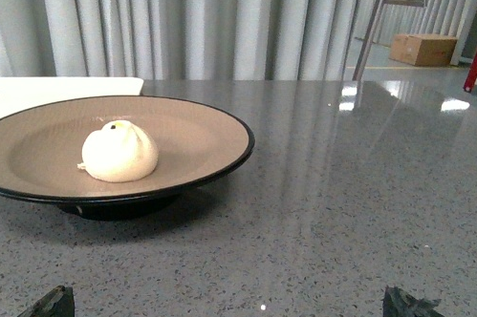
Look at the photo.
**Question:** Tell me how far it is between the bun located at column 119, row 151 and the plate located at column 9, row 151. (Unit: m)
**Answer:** Best guess: 0.099 m.

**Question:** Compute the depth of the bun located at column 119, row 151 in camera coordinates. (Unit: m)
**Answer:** Depth: 0.269 m.

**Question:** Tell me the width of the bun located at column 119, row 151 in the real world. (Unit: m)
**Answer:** I'd say 0.055 m.

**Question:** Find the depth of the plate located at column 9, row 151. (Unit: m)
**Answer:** The depth is 0.300 m.

